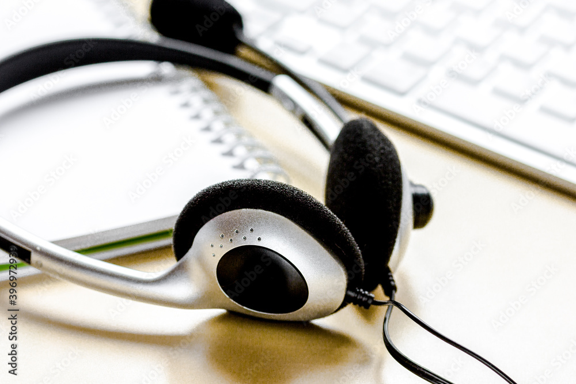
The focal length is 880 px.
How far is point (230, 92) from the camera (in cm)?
38.5
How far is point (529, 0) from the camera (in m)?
0.39
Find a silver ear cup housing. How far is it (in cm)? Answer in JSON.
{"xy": [276, 241], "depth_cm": 25.0}
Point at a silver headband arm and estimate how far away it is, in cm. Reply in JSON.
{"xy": [306, 109], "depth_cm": 33.4}
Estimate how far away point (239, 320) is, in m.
0.27
